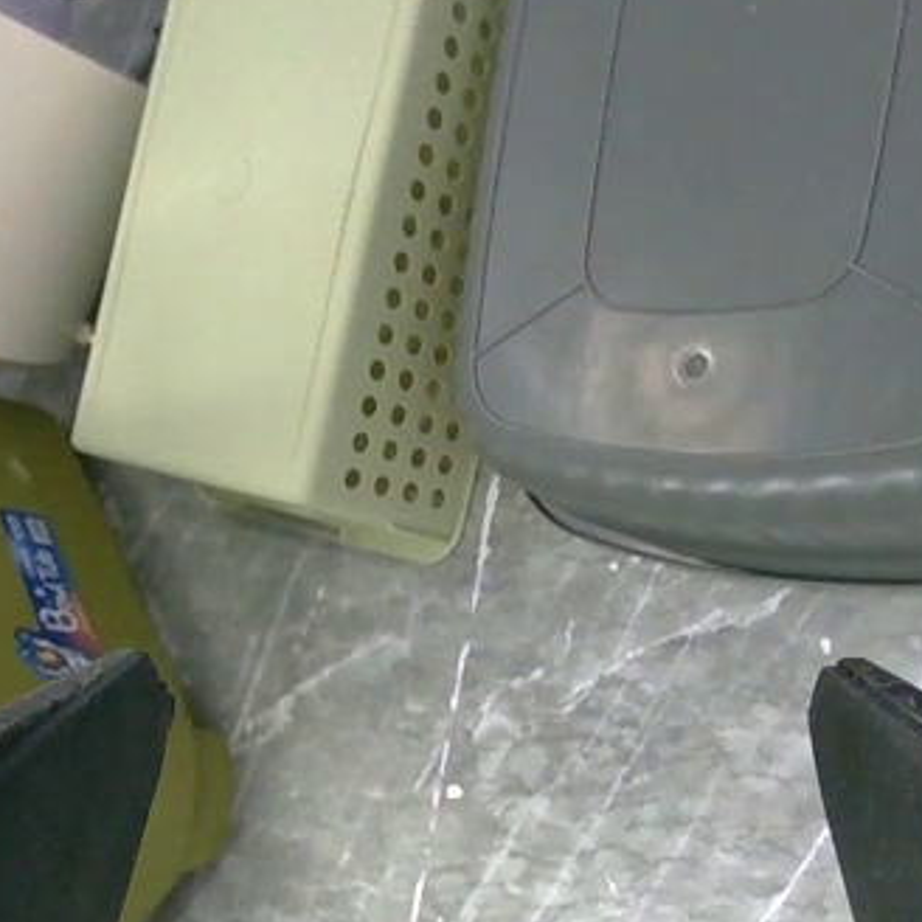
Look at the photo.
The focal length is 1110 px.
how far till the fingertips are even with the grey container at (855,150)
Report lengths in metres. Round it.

0.21 metres

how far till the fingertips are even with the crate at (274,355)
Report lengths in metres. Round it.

0.26 metres

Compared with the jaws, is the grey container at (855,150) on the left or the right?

right

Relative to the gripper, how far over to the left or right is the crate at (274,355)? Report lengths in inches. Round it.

left: 4 inches

